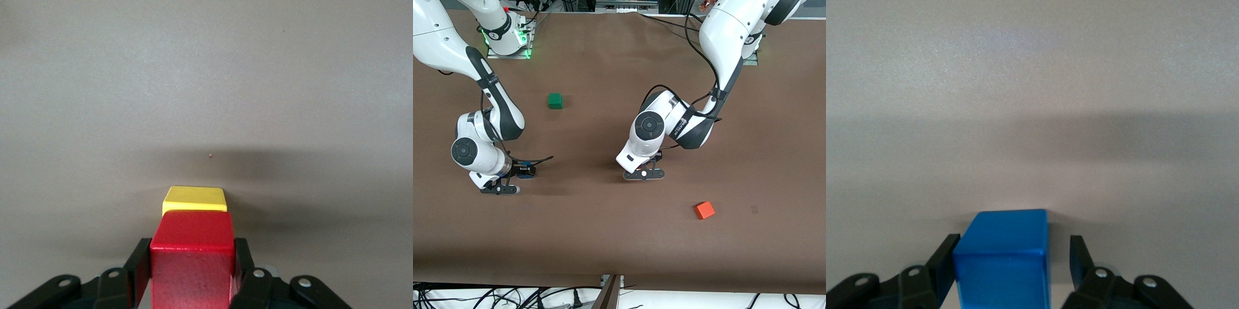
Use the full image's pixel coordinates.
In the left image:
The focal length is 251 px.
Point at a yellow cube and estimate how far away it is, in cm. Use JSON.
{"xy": [194, 199], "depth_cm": 19.8}
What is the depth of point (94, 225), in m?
0.241
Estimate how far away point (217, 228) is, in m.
0.160
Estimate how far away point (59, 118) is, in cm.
22.4
